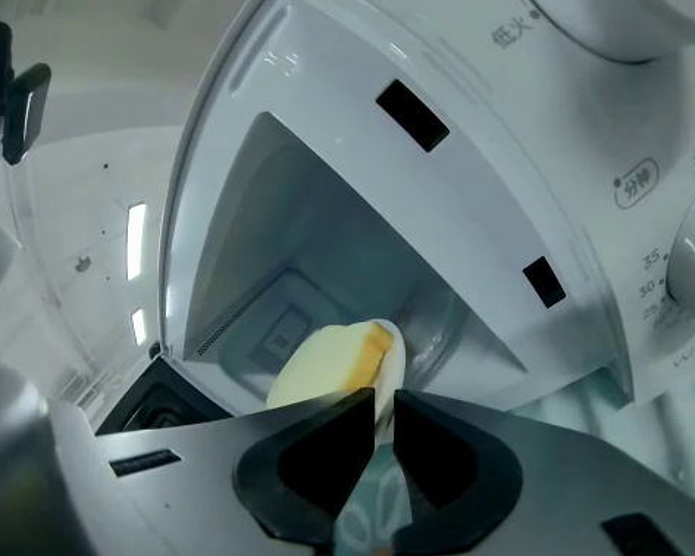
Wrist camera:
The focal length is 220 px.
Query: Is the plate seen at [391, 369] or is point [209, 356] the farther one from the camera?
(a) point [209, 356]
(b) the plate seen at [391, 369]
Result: a
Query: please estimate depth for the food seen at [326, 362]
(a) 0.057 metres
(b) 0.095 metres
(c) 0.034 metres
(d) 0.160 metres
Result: d
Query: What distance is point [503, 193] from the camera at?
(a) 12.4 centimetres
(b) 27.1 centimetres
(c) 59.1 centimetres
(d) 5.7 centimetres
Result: d
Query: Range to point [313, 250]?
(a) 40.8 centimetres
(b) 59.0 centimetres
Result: a
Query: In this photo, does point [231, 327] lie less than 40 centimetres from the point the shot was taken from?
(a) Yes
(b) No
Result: a
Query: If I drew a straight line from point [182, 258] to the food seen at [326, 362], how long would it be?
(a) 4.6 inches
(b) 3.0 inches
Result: a
